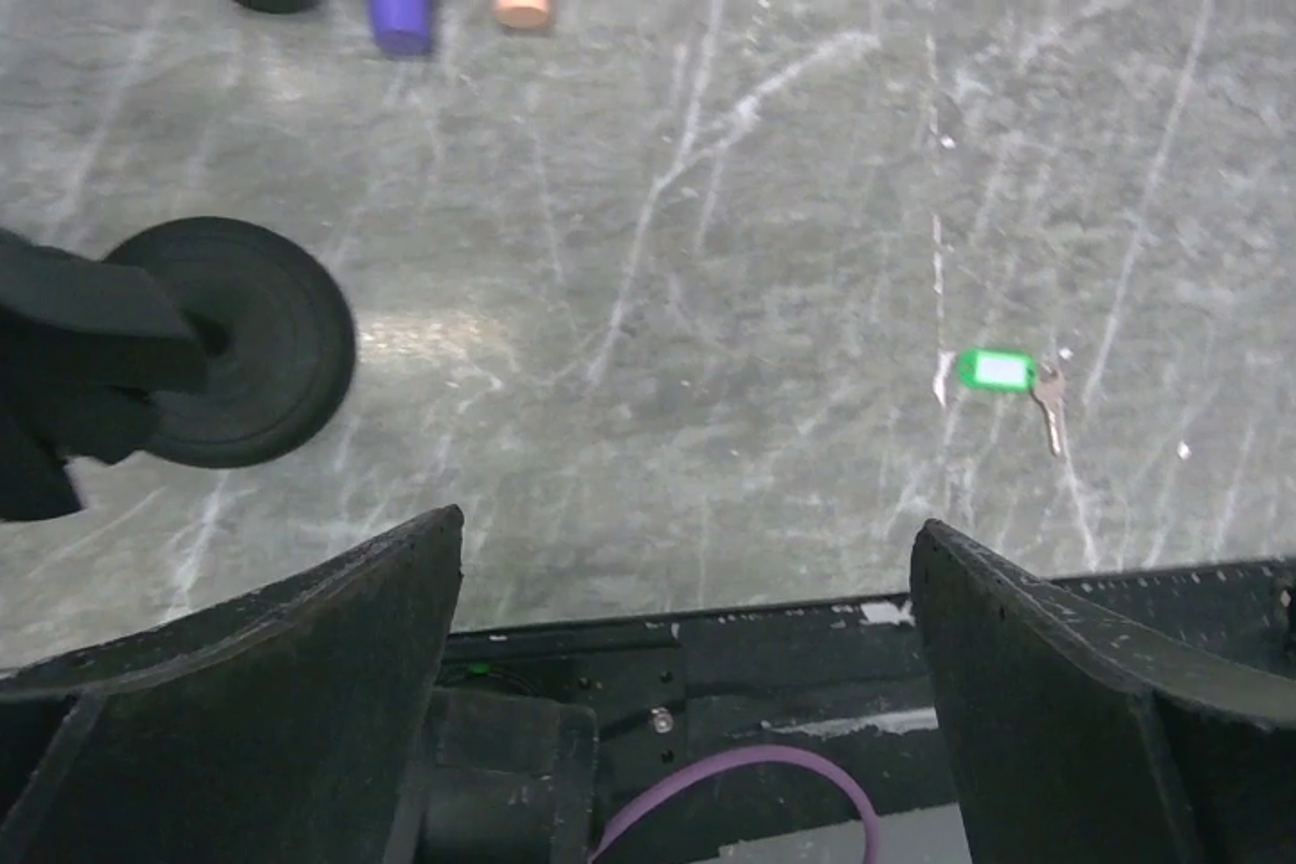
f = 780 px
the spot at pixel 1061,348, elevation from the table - 0 millimetres
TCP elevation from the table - 247 millimetres
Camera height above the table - 393 millimetres
